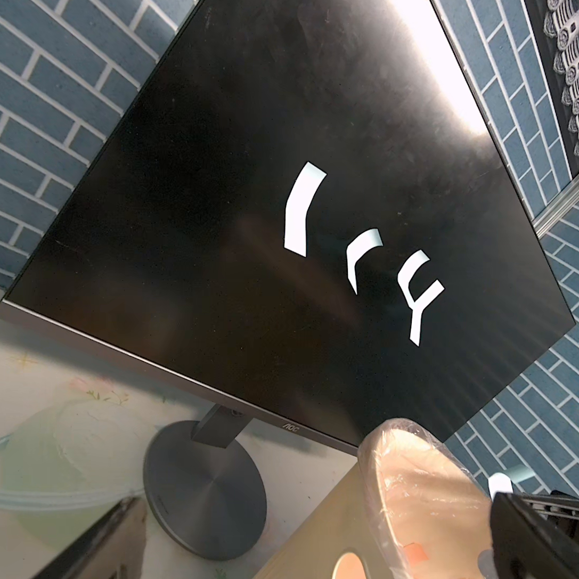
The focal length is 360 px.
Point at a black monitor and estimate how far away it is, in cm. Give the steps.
Position in the image: (288, 249)
Opposite edges: (225, 407), (455, 56)
Size in the image = √((455 − 225)² + (407 − 56)²) = 420 px
True size ≈ 36.6 cm
Distance = focal length × true size ÷ size in the image = 360 × 36.6 ÷ 420 = 31.4 cm
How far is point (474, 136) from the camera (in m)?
0.31
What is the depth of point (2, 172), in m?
0.46
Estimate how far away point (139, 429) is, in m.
0.50
